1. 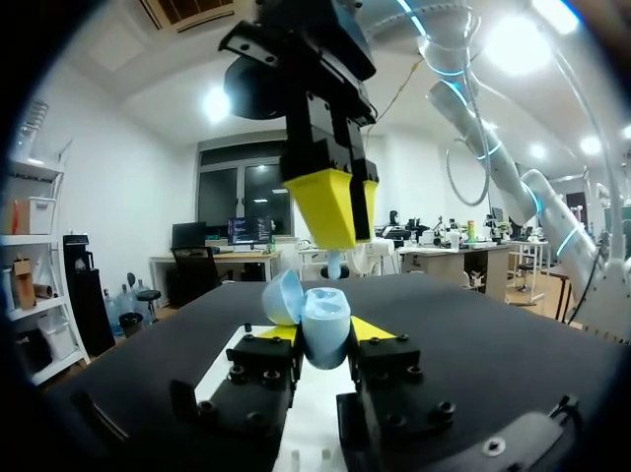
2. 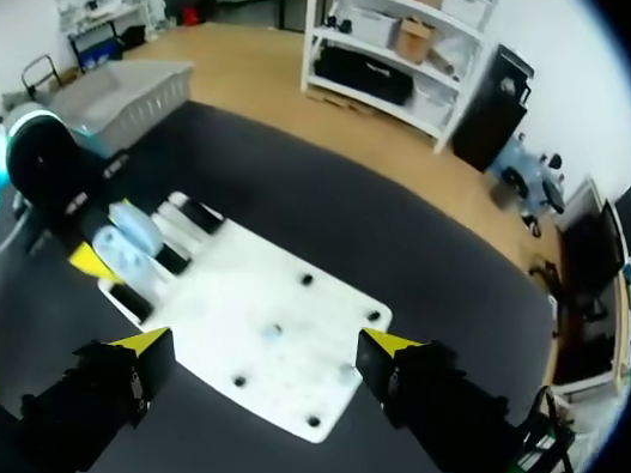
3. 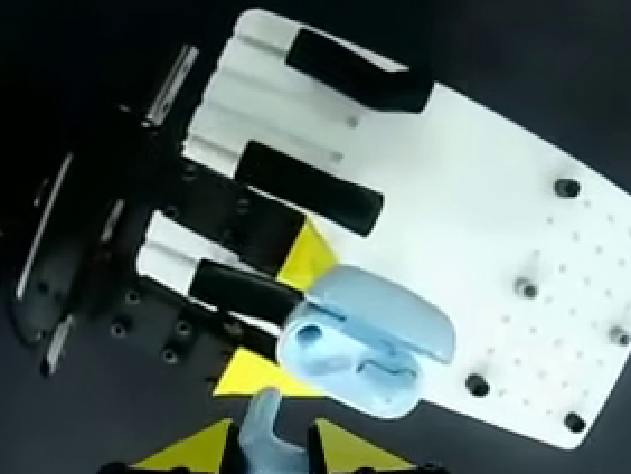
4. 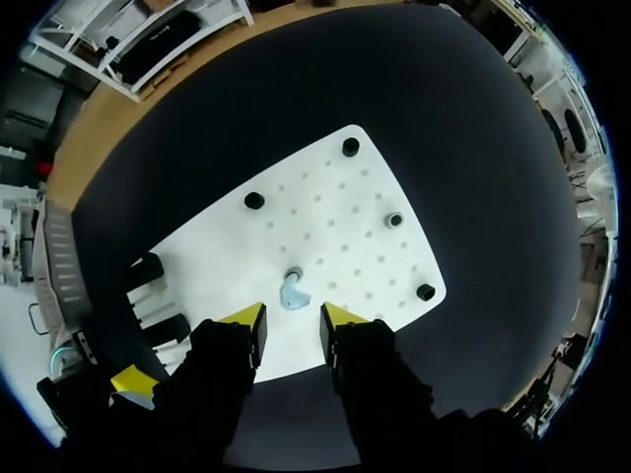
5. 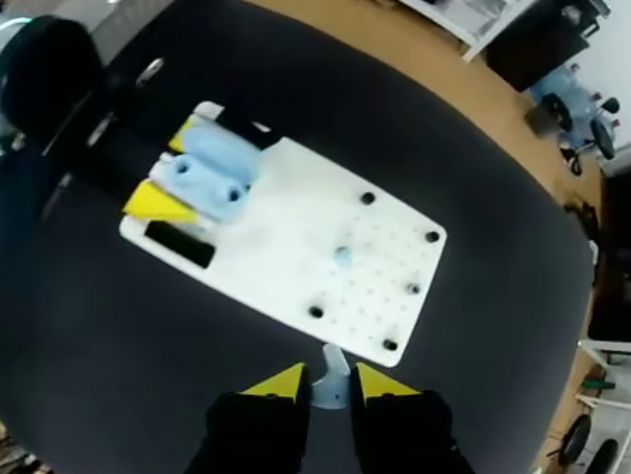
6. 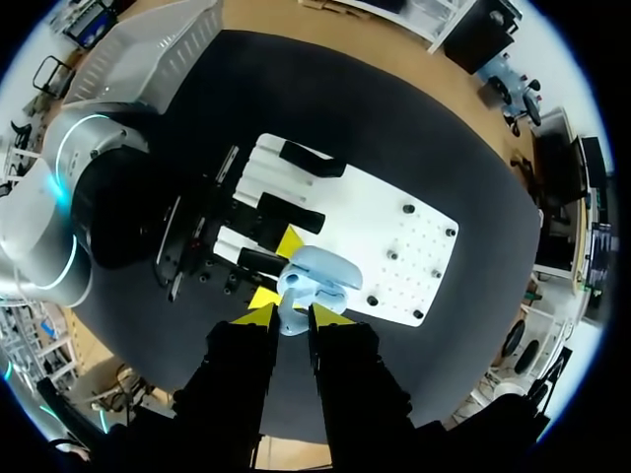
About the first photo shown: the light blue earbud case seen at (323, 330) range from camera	8 centimeters
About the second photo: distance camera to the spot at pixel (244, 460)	16 centimeters
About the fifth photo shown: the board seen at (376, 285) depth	28 centimeters
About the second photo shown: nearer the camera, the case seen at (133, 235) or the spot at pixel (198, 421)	the case seen at (133, 235)
